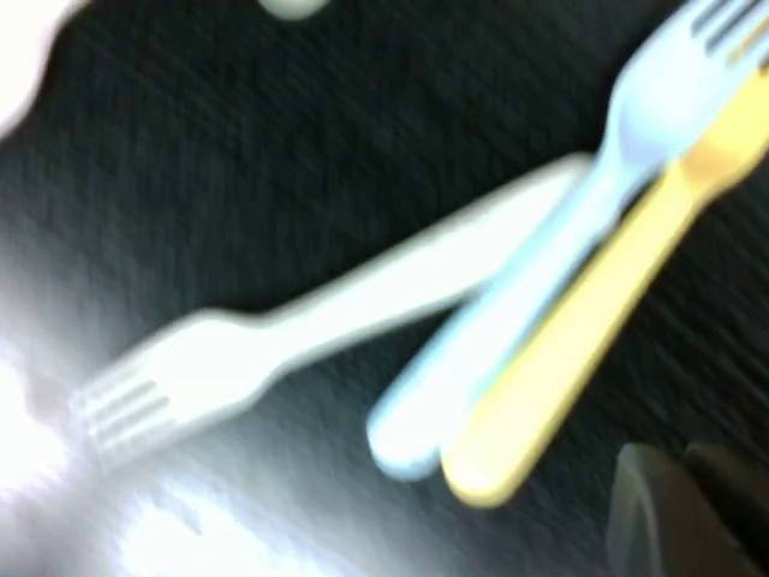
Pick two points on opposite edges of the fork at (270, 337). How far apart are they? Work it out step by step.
Actual size ≈ 15.4 cm
Edges: (82, 425), (551, 206)
Apparent size = sqrt((551 - 82)^2 + (425 - 206)^2) = 518 px
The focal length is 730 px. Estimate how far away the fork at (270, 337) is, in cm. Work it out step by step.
Distance from the camera = focal length * actual size / apparent size = 730 * 15.4 / 518 = 21.7 cm
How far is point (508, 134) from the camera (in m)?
0.20
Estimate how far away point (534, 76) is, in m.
0.20
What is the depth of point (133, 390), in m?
0.22
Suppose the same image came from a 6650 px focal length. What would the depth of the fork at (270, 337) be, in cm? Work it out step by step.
Distance from the camera = focal length * actual size / apparent size = 6650 * 15.4 / 518 = 197.7 cm
